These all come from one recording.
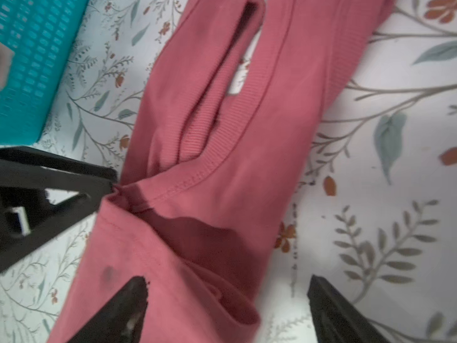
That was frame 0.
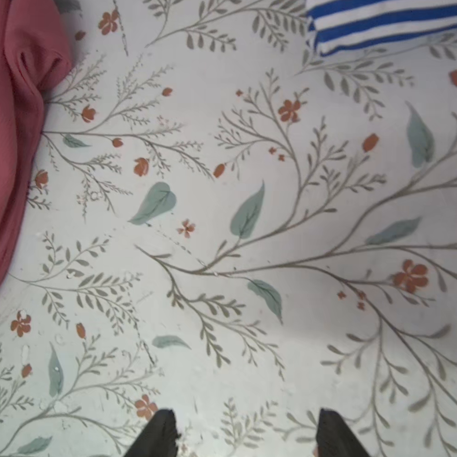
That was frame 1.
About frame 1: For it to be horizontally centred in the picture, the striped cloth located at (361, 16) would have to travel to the left.
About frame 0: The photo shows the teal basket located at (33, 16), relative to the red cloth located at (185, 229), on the left.
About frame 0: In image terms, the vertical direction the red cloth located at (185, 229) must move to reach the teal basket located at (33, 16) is up.
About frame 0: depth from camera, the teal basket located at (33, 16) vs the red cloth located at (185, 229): farther
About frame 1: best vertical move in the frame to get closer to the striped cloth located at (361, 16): up
